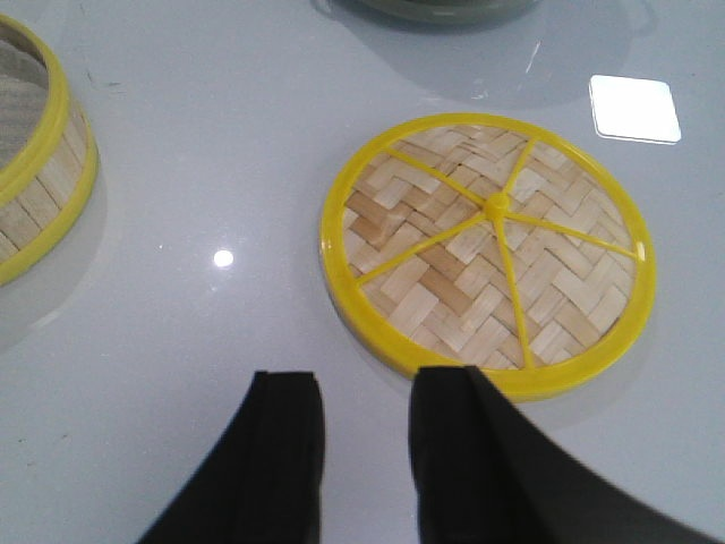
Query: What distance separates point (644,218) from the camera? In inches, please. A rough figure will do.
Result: Around 16 in.
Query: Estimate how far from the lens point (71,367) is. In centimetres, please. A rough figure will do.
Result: Around 33 cm.
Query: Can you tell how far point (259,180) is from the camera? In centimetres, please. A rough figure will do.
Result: Around 41 cm.
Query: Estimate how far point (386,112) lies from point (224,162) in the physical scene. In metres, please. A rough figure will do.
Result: Around 0.14 m.
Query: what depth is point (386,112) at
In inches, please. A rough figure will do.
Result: Around 18 in.
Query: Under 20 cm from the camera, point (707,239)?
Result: No.
